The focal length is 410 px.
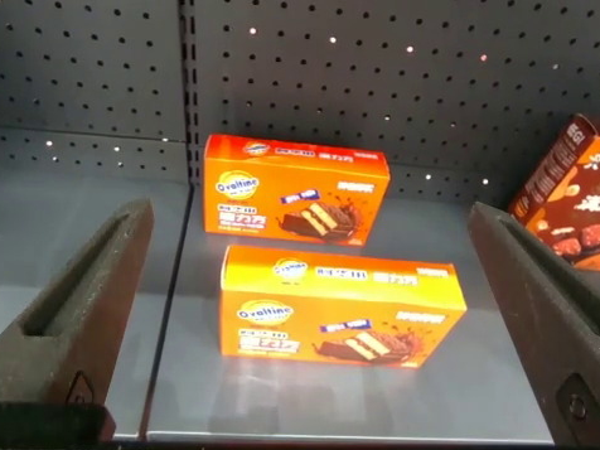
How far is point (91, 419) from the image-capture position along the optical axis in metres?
0.06

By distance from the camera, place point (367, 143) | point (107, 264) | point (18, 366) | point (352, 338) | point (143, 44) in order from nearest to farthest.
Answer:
point (18, 366), point (107, 264), point (352, 338), point (143, 44), point (367, 143)

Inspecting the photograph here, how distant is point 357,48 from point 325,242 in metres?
0.20

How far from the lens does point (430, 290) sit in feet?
1.00

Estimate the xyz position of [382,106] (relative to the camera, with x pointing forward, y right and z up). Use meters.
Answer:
(0.441, 0.086, 0.125)

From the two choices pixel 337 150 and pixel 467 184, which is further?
pixel 467 184

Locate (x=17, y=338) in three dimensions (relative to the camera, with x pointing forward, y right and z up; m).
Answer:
(0.072, -0.051, -0.020)

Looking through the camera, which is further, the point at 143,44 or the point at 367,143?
the point at 367,143

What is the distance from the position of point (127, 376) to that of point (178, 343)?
4.8cm

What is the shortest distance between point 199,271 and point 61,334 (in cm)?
34.6

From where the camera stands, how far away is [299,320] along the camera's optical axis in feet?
1.04

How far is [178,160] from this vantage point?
0.47 meters

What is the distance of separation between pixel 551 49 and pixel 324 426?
402 mm

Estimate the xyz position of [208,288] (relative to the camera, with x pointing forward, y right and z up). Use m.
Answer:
(0.403, -0.090, -0.062)

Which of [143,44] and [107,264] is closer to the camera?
[107,264]

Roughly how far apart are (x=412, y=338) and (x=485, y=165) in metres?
0.27

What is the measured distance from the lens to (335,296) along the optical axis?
29.4 cm

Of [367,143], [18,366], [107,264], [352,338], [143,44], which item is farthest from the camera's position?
[367,143]

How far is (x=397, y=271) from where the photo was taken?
12.26 inches

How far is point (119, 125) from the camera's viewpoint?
440mm

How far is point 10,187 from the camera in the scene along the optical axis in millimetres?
454

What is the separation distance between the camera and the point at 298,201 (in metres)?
0.42

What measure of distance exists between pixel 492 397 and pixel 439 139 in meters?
0.27
